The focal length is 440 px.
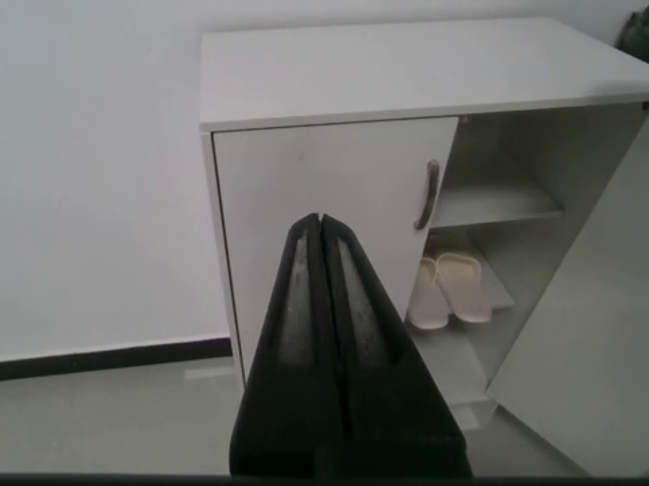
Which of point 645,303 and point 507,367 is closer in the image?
point 645,303

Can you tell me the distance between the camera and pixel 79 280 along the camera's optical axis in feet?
2.764

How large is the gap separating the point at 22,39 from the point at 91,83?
0.314ft

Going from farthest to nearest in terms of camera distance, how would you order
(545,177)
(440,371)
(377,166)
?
(440,371)
(545,177)
(377,166)

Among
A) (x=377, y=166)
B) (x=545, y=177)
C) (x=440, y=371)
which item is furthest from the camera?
(x=440, y=371)

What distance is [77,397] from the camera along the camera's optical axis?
3.207ft

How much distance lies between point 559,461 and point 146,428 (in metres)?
0.903

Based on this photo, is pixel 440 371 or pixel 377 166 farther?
pixel 440 371

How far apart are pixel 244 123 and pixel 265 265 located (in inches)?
7.18

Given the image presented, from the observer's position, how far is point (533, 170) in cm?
74.7

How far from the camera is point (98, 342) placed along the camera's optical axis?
97.2 cm

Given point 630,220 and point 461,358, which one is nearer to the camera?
point 630,220

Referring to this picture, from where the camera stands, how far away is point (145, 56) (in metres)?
0.608

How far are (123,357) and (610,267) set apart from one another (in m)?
0.964

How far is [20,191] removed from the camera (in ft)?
2.277

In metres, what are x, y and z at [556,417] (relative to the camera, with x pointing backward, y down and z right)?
(-0.810, 0.307, 0.403)

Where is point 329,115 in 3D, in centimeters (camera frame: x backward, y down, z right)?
(-41.2, -11.7, 0.3)

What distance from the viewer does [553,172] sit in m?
0.702

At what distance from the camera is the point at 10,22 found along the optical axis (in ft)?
1.789

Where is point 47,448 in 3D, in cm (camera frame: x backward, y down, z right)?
(-89.7, 44.5, -59.5)

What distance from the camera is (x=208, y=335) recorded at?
1.030m

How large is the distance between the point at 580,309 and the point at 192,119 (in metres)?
0.648

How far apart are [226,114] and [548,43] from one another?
435 millimetres
